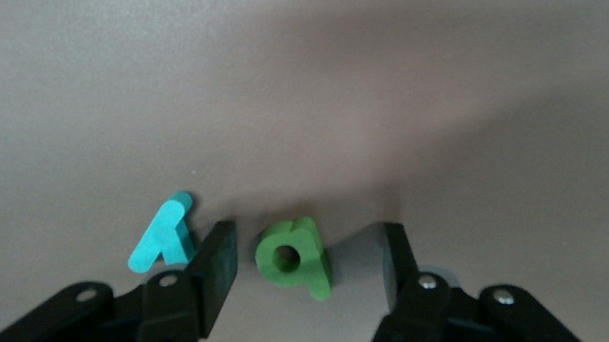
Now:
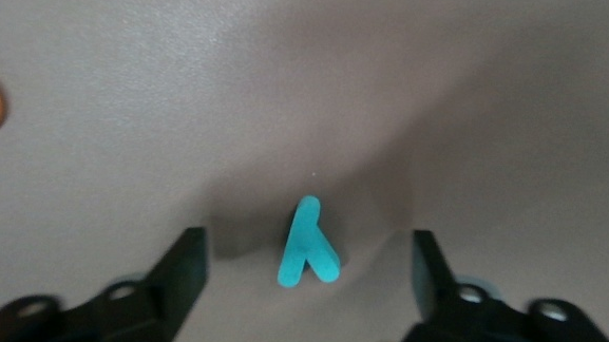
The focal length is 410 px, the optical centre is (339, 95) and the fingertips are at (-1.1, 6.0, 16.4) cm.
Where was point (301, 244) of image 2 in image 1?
[160, 236]
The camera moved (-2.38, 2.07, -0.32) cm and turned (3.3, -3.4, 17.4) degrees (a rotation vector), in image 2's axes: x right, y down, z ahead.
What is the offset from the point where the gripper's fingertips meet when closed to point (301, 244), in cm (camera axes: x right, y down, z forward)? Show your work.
Match in image 1: (160, 236)
Lens distortion: small
With the camera's turn undone = (160, 236) rotated by (-3.3, 3.4, -17.4) degrees = (237, 304)
Shift in x = 237 - 301 = -64 px
Pixels from centre = 237 - 339 = -102 px
Depth = (focal length × move right - pixels from centre × move ahead) / shift = (410 × (-2.38) - (-102) × (-0.32)) / (-64) = (-975.8 - 32.64) / (-64) = -1008.44 / (-64) = 15.8 cm
Right of the camera = (x - centre x) × depth / focal length = (301 - 339) × 15.8 / 410 = -1.5 cm
Down from the camera = (y - centre y) × depth / focal length = (244 - 95) × 15.8 / 410 = 5.7 cm
From the fingertips = (right, down, depth) - fingertips = (-1.5, 5.7, 15.8) - (-1.1, 6.0, 16.4) = (-0.4, -0.3, -0.6) cm
Between the fingers? yes
